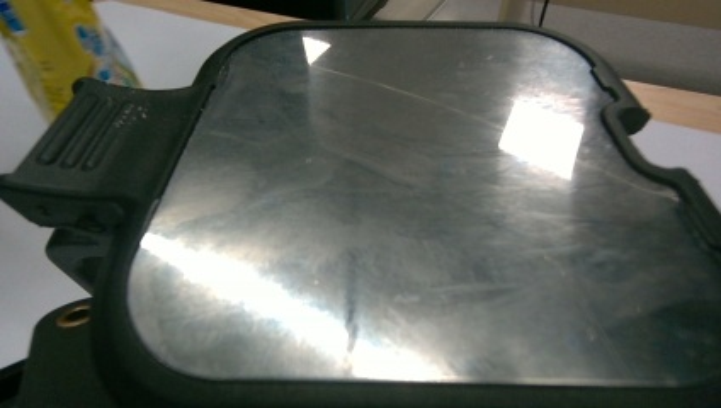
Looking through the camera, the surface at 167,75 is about 31.4 cm away.
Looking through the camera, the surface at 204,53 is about 33.8 cm away.
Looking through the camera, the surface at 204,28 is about 37.4 cm away.
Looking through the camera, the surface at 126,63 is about 18.5 cm away.
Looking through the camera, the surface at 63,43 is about 15.4 cm away.
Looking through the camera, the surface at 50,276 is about 18.9 cm away.
